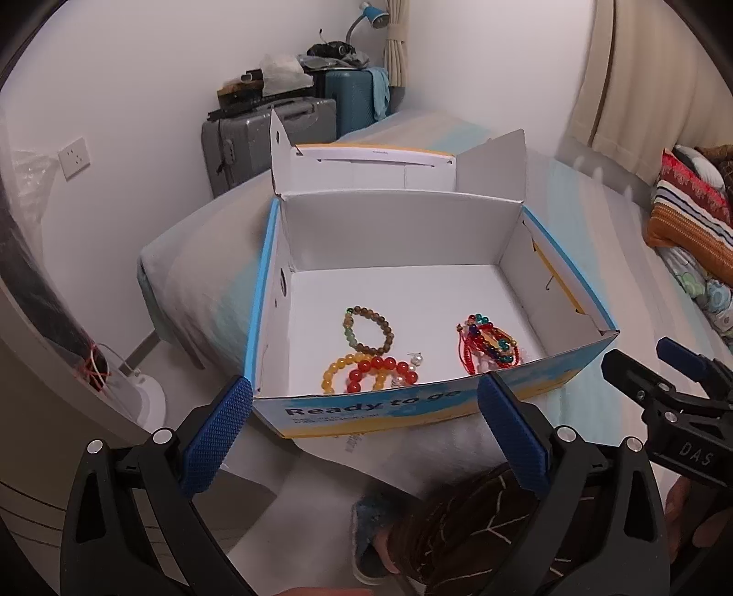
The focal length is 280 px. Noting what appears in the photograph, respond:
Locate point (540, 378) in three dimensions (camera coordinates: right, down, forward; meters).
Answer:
(0.164, 0.072, 0.219)

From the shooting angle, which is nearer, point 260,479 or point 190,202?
point 260,479

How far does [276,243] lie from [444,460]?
0.935 feet

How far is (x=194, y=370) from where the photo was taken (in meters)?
0.829

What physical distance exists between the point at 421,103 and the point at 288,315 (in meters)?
1.361

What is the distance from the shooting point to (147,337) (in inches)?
32.48

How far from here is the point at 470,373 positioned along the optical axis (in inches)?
11.63

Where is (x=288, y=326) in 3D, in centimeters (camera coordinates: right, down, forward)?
(-8.9, 2.9, 32.2)

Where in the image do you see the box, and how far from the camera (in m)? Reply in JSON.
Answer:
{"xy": [412, 408], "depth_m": 0.202}

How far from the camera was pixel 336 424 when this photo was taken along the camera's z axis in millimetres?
210

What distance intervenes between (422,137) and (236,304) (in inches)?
35.94

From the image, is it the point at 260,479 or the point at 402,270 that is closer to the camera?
the point at 402,270

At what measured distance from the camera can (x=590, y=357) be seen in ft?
0.726

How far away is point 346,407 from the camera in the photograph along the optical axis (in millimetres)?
179

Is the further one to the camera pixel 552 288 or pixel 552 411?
pixel 552 288

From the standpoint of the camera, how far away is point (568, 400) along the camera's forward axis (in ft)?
0.890

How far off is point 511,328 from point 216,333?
1.351ft

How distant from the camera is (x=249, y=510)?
487mm
